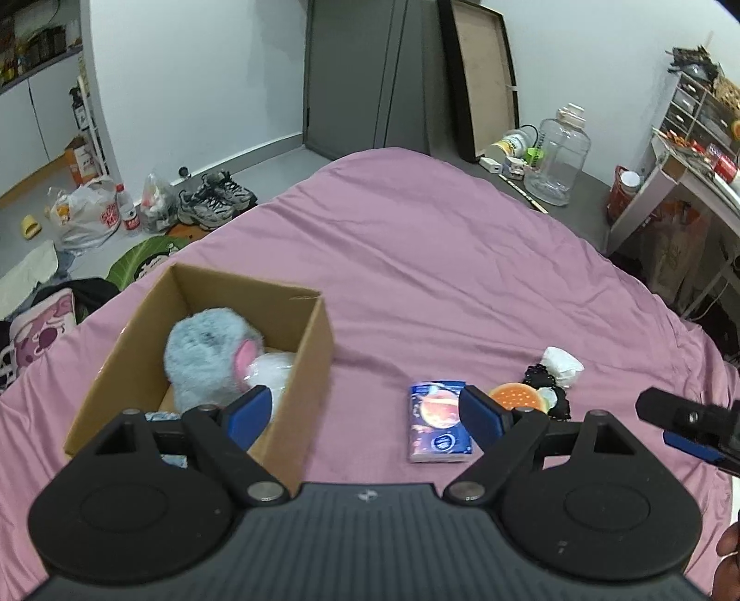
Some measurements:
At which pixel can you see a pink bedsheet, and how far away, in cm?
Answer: (440, 259), 44.0 centimetres
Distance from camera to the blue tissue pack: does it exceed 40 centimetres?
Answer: No
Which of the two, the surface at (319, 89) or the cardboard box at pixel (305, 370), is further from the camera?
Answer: The surface at (319, 89)
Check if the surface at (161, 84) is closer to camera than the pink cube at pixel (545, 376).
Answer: Not in view
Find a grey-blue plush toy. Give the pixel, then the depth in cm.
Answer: (208, 356), 25.7 centimetres
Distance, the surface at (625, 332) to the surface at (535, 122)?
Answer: ~79.1 centimetres
